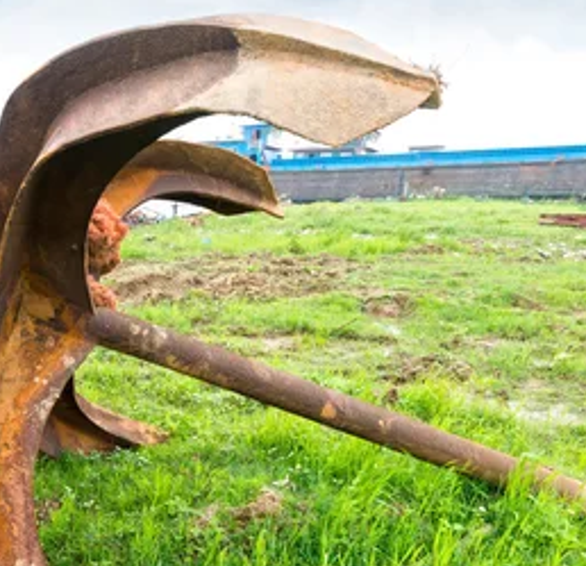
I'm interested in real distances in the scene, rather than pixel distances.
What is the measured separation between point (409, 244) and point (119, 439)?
29.4 ft

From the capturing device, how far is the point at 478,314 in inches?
277

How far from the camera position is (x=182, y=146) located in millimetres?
2574

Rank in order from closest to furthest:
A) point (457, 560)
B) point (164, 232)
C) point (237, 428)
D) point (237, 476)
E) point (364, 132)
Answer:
point (364, 132)
point (457, 560)
point (237, 476)
point (237, 428)
point (164, 232)

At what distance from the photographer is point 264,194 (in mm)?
2674

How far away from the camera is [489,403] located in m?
4.52

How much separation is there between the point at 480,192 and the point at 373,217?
81.6ft

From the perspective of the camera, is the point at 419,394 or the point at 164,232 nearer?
the point at 419,394

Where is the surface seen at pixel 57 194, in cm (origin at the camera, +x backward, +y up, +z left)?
(-201, 29, 77)

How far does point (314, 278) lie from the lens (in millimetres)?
8442

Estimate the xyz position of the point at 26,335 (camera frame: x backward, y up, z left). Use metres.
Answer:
(-2.17, -0.18, 0.93)

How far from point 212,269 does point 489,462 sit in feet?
20.3

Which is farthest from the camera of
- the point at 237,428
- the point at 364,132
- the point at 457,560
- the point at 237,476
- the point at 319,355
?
the point at 319,355

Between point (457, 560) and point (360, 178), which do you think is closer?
point (457, 560)

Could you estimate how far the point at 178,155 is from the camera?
2.59 meters

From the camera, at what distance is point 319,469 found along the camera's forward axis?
3211 mm

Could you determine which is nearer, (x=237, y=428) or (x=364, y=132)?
(x=364, y=132)

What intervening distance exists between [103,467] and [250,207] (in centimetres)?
140

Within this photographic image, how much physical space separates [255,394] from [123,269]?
6.51 meters

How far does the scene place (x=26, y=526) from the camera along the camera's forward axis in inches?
76.2

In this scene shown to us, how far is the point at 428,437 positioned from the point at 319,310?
3.88 m

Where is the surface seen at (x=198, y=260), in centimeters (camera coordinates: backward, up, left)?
(-968, 36, 146)

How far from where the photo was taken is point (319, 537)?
264 centimetres
